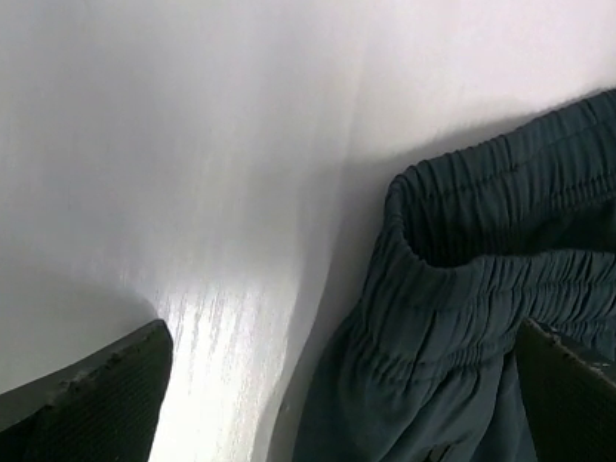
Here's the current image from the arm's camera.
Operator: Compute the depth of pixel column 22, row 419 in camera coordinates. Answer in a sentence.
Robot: Along the camera's viewing axis, pixel column 22, row 419 is 3.5 inches out.
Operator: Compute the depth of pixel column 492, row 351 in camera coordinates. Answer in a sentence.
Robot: Along the camera's viewing axis, pixel column 492, row 351 is 7.5 inches out.
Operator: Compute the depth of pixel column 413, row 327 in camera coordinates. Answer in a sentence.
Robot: Along the camera's viewing axis, pixel column 413, row 327 is 6.5 inches out.
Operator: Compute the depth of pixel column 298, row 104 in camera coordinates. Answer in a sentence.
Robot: Along the camera's viewing axis, pixel column 298, row 104 is 6.3 inches out.
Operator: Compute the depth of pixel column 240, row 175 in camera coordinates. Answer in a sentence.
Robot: Along the camera's viewing axis, pixel column 240, row 175 is 6.1 inches out.
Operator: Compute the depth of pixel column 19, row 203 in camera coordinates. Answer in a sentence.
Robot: Along the camera's viewing axis, pixel column 19, row 203 is 5.2 inches out.
